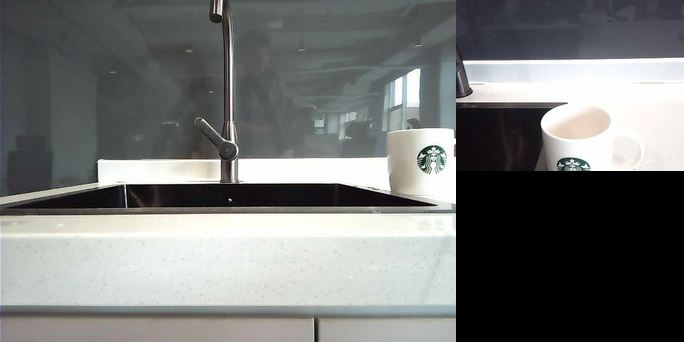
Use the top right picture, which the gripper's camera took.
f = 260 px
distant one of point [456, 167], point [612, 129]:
point [456, 167]
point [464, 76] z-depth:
60 cm
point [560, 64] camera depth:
62 cm
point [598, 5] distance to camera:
58 cm
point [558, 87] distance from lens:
61 cm
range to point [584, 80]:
63 cm
